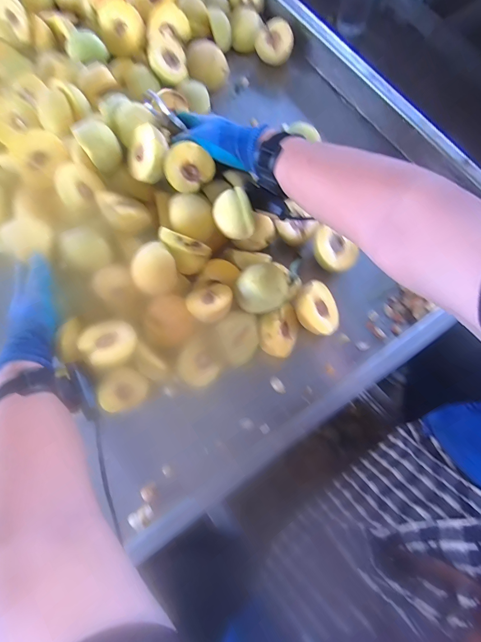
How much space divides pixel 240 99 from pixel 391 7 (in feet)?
3.713

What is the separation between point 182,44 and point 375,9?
1160 millimetres

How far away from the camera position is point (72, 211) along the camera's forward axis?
0.438 metres

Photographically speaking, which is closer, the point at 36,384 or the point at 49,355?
the point at 36,384

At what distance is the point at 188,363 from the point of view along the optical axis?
16.98 inches

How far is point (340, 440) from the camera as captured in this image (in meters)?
0.604

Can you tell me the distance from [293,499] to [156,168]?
56.3 centimetres

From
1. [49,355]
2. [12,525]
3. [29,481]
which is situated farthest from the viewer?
[49,355]

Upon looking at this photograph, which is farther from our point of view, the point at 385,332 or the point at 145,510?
the point at 385,332

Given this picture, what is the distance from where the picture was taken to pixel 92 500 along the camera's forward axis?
295mm

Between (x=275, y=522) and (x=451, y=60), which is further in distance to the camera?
(x=451, y=60)

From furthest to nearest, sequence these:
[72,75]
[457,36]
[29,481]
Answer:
1. [457,36]
2. [72,75]
3. [29,481]

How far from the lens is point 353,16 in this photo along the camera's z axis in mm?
1292

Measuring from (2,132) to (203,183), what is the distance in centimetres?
31.8

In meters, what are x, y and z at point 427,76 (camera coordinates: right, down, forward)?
(0.712, -0.930, 1.249)

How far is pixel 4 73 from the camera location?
57.0 centimetres

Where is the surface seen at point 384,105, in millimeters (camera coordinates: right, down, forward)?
(238, -357, 543)

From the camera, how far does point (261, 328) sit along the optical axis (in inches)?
16.45

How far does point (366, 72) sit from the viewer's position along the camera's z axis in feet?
1.786

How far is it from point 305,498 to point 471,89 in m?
1.394

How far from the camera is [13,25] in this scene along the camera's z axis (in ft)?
1.874

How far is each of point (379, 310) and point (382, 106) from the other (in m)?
0.349

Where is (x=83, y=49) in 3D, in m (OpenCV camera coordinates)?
(-0.266, -0.461, 0.557)
